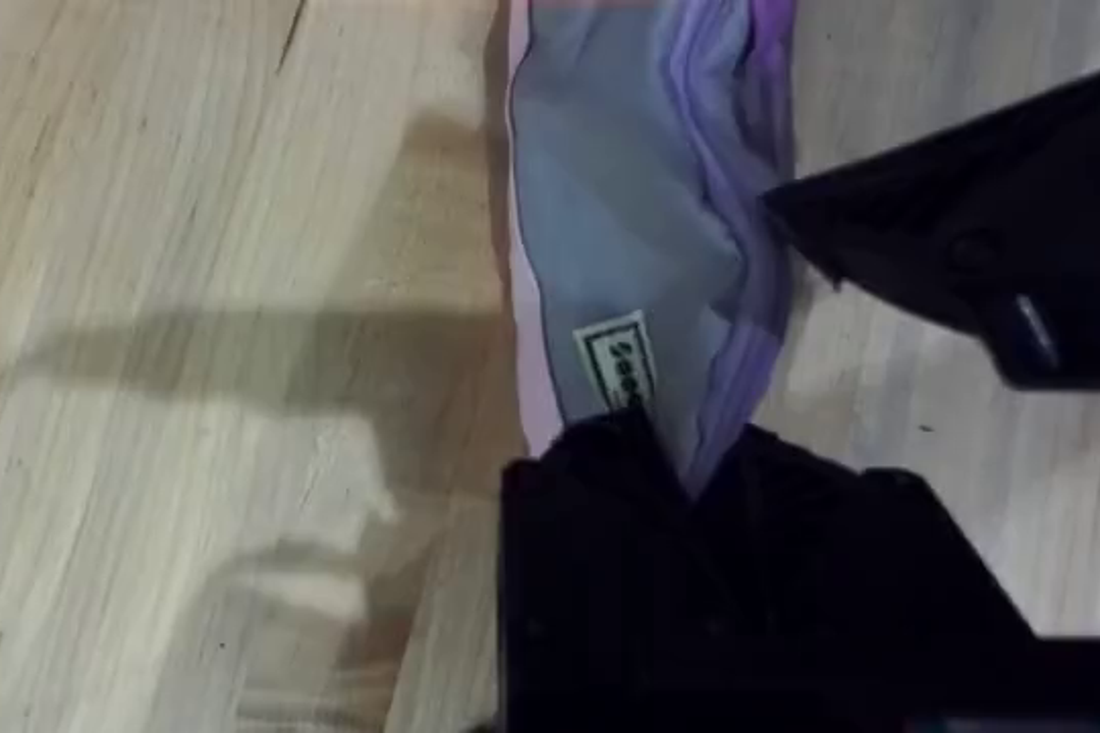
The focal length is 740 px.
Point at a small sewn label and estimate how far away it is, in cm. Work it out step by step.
Location: (616, 339)
Edges: (607, 322), (632, 404)
Span in pixels = √((632 - 607)² + (404 - 322)²) = 86 px
Actual span ≈ 2.2 cm
Depth = focal length · actual span / span in pixels = 740 · 2.2 / 86 = 18.9 cm
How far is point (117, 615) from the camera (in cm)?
22.4
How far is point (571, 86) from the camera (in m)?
0.192
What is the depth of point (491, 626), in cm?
24.4
